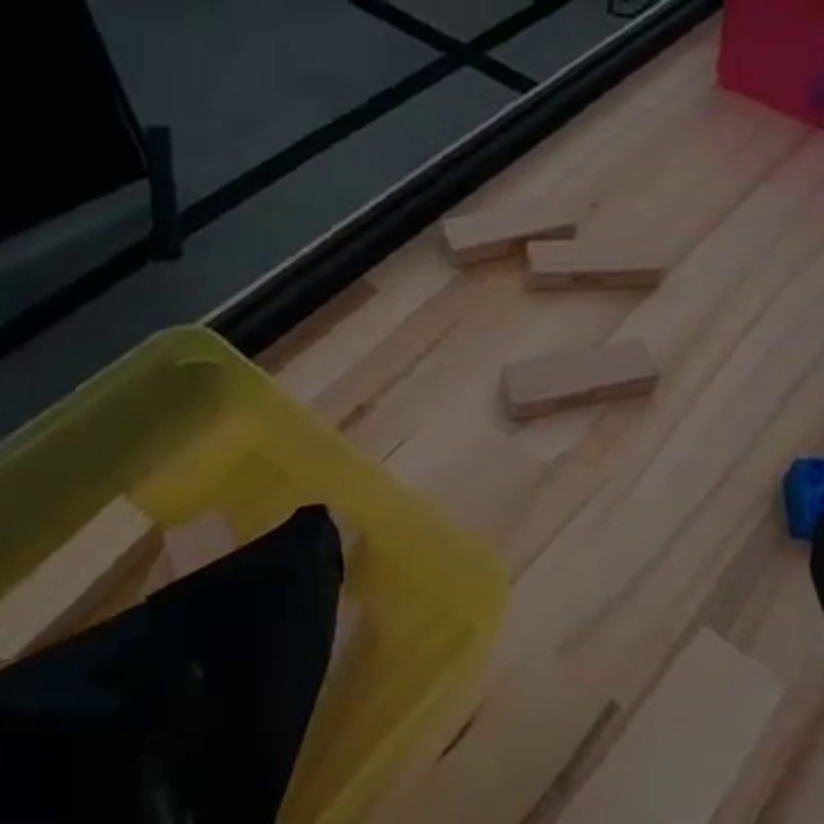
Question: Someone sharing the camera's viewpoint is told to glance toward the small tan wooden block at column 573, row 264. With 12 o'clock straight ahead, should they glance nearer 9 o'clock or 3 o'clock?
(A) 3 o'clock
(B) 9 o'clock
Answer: A

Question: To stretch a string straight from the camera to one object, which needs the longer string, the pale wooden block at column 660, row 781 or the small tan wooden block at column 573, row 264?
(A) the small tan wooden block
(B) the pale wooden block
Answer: A

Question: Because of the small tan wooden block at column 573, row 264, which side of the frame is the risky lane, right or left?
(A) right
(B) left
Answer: A

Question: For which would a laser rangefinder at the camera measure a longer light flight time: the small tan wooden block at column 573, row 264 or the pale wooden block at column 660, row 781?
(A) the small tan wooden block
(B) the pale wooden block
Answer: A

